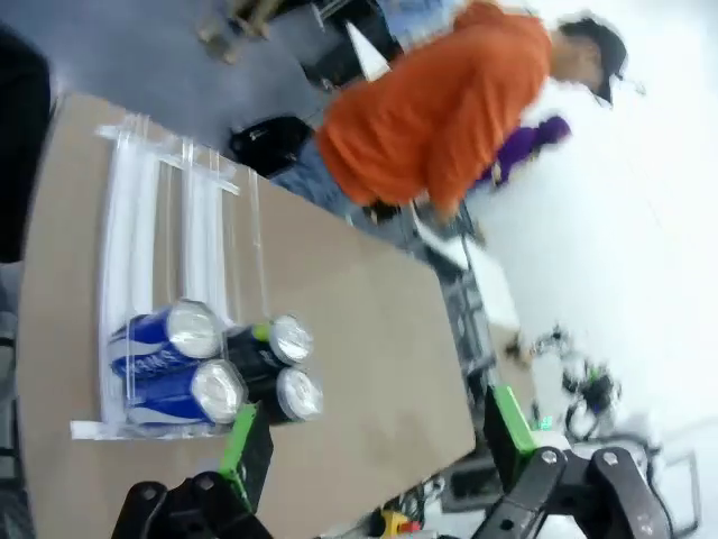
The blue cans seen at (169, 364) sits 31 centimetres from the camera.
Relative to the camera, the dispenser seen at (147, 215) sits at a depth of 46 centimetres.
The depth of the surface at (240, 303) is 56 centimetres.
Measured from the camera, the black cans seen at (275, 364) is 39 centimetres away.
